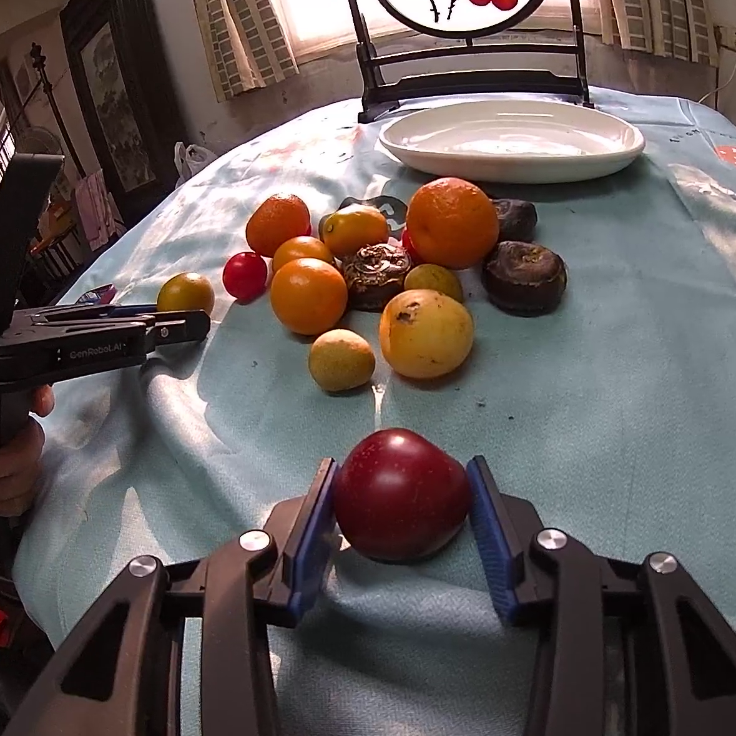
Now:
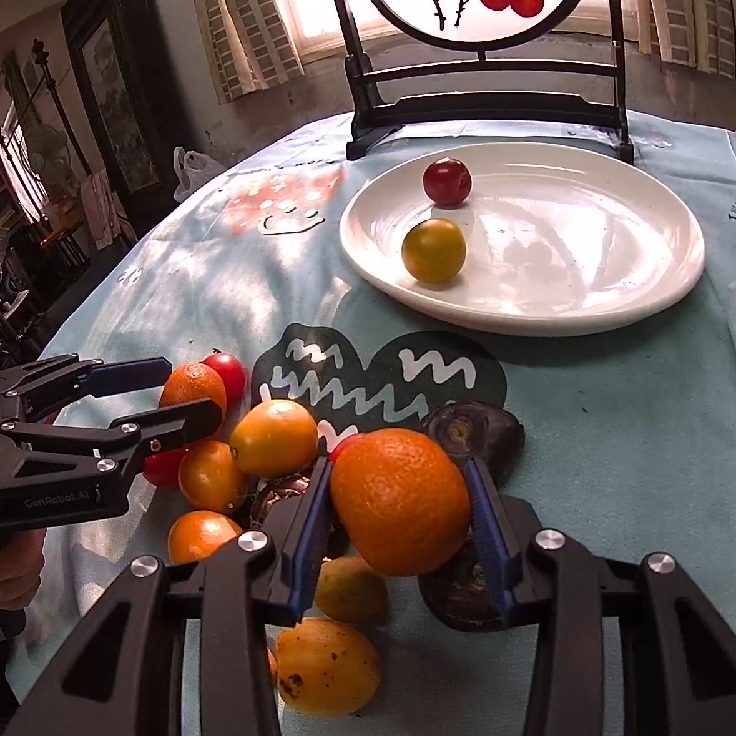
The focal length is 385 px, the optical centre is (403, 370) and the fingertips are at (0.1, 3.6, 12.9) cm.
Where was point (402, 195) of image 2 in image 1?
[419, 131]
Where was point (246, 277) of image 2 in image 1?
[295, 187]
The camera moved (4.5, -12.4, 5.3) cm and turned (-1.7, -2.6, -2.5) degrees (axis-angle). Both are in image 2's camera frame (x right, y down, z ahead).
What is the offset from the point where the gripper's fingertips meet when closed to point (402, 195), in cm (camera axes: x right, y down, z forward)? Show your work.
In image 1: (419, 131)
Lens distortion: too large to triangulate
Depth by eye ≈ 30.3 cm
Right of the camera ≈ -0.1 cm
Down from the camera ≈ -14.9 cm
From the fingertips = (right, down, depth) − fingertips = (-0.1, -14.9, 30.3) − (0.1, 3.6, 12.9) = (-0.2, -18.5, 17.4) cm
Would the fingertips close on that exact spot? no
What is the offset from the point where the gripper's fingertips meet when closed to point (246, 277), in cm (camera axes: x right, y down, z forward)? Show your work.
In image 1: (295, 187)
Lens distortion: too large to triangulate
Depth by eye ≈ 29.8 cm
Right of the camera ≈ -13.2 cm
Down from the camera ≈ -7.8 cm
From the fingertips = (right, down, depth) − fingertips = (-13.2, -7.8, 29.8) − (0.1, 3.6, 12.9) = (-13.3, -11.4, 16.9) cm
Would the fingertips close on that exact spot? no
